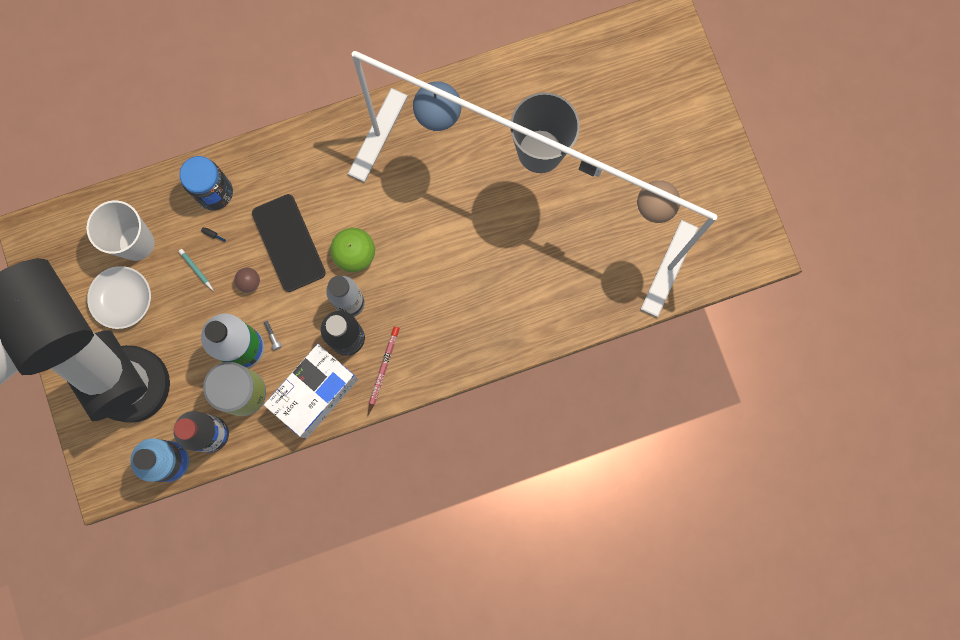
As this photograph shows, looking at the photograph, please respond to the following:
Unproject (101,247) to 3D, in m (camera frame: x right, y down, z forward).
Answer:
(-0.573, -0.110, 1.700)

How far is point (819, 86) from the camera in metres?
2.798

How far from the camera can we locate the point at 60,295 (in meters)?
1.248

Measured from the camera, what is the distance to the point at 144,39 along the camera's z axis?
2.814m

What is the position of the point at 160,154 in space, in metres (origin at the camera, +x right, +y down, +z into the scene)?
(-0.788, -0.408, 2.770)

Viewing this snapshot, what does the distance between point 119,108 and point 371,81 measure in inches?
24.73

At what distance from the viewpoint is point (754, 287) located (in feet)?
5.879

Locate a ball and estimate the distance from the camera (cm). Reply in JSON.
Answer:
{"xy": [657, 203], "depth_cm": 146.4}

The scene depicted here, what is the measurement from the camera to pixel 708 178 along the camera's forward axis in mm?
1818

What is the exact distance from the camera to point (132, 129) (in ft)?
9.118

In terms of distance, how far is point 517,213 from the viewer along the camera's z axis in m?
1.809

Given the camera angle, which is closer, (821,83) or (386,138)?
(386,138)

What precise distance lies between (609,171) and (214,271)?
69.1cm

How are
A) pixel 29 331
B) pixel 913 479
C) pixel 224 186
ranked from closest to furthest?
pixel 29 331 < pixel 224 186 < pixel 913 479

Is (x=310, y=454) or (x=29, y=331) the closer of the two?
(x=29, y=331)

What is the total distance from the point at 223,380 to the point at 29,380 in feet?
4.083

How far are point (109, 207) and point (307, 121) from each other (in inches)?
13.53

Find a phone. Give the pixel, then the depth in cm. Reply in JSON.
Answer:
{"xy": [288, 243], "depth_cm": 179.3}

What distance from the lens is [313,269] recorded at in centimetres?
178.7
